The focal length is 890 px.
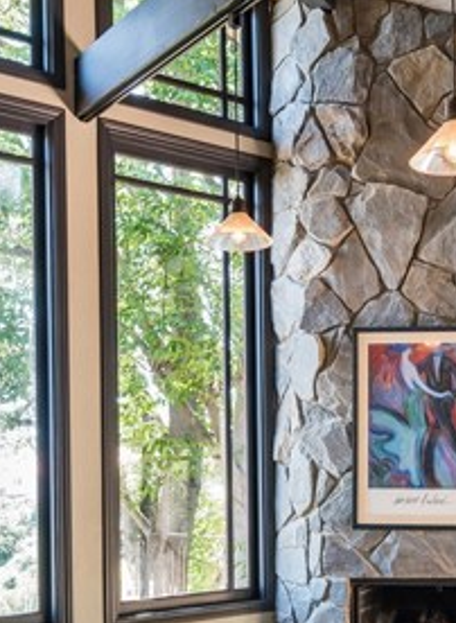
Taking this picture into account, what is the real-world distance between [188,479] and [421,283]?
1.57 metres

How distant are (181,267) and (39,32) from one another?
1.30 metres

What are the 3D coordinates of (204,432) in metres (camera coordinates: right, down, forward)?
(-0.12, 0.65, 4.72)

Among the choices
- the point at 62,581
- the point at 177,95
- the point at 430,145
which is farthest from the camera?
the point at 177,95

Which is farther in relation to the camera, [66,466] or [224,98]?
[224,98]

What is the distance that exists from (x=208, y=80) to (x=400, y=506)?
8.21 ft

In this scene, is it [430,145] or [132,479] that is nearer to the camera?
[430,145]

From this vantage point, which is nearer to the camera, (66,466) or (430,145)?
(430,145)

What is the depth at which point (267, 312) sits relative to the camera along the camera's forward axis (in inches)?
194

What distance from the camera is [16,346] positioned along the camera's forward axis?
423 centimetres

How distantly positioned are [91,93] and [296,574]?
2.59 m

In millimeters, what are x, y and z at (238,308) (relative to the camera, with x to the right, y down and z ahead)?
(61, -11, 4914)

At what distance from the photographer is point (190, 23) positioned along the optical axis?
371cm

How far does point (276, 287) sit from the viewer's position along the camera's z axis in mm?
4883

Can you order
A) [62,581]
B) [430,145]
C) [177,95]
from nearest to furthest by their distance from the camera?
1. [430,145]
2. [62,581]
3. [177,95]

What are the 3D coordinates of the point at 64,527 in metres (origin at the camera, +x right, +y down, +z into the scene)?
(-0.75, 1.00, 4.12)

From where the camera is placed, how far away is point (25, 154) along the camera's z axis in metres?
4.39

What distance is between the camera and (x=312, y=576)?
4.47 metres

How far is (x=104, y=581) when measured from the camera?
419 centimetres

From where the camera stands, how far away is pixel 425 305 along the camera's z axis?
4463 millimetres

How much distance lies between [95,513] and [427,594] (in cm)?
187

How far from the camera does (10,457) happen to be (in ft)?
13.6

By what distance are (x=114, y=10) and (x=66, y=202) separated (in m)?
1.09
